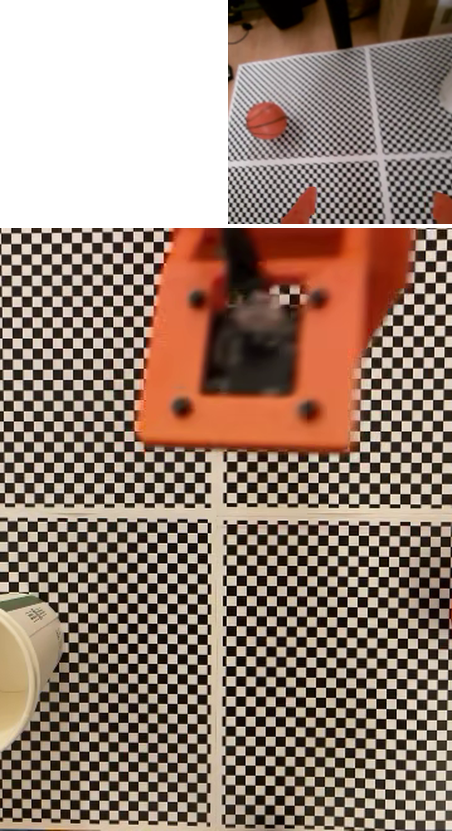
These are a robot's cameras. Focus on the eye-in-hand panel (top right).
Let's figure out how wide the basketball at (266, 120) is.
5.5 centimetres

